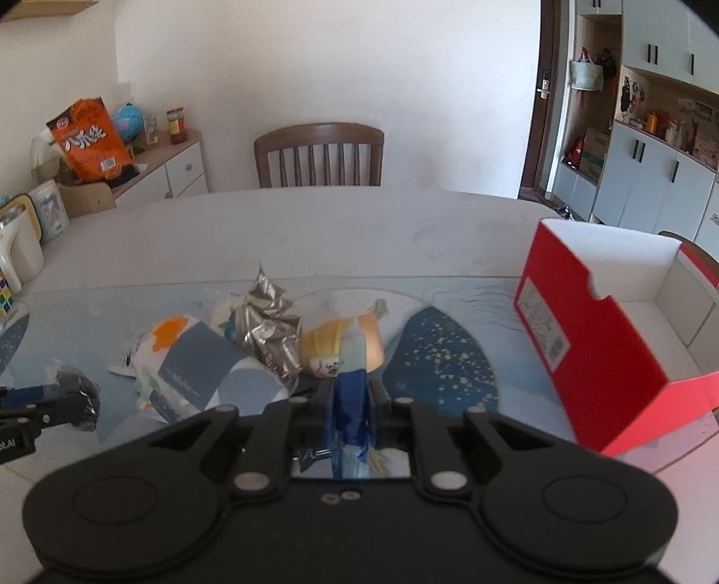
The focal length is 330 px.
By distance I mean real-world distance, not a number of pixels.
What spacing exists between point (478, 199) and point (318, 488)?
0.639m

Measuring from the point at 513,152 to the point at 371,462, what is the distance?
1344mm

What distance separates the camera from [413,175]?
122.7cm

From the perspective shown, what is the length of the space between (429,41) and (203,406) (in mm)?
1266

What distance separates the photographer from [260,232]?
0.480 m

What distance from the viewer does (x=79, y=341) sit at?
0.302 m

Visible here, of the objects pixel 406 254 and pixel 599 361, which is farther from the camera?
pixel 406 254

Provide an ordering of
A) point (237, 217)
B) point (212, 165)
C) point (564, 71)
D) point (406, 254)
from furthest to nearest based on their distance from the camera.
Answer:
point (564, 71)
point (212, 165)
point (237, 217)
point (406, 254)

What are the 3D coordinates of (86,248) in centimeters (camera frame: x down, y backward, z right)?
(-11.1, -47.7, -50.4)

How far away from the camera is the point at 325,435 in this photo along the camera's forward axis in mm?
98

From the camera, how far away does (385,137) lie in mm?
1128

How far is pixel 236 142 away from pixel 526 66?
3.814 ft

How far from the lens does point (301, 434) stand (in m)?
0.096

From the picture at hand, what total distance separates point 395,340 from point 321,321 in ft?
0.248

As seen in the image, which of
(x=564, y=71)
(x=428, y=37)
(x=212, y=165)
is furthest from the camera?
(x=564, y=71)

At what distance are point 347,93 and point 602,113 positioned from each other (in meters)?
2.376

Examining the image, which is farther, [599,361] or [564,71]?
[564,71]

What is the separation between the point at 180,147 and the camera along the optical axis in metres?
0.965

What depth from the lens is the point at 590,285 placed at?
0.216 metres

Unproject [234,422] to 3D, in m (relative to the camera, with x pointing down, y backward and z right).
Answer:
(0.031, -0.083, -0.032)

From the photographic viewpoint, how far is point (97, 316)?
1.105ft

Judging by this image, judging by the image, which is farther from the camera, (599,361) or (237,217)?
(237,217)

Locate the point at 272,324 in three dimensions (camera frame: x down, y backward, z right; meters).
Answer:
(0.011, -0.216, -0.053)
